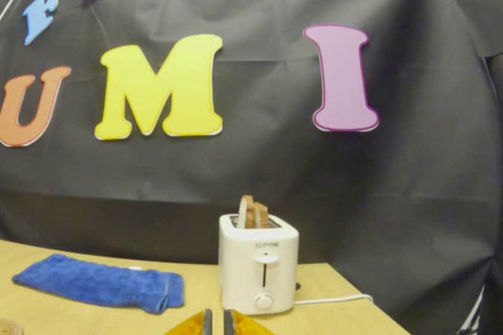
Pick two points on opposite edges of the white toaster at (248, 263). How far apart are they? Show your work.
Real span ≈ 12.5 cm
Edges: (219, 263), (296, 265)
Span in the image = √((296 − 219)² + (265 − 263)²) = 77 px
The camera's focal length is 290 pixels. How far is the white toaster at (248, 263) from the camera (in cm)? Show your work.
Distance = focal length × real span / span in the image = 290 × 12.5 / 77 = 47.1 cm
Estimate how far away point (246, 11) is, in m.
0.594
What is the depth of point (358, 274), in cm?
63.7
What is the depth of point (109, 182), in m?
0.726
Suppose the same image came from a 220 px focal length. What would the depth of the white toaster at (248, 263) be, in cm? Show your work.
Distance = focal length × real span / span in the image = 220 × 12.5 / 77 = 35.7 cm
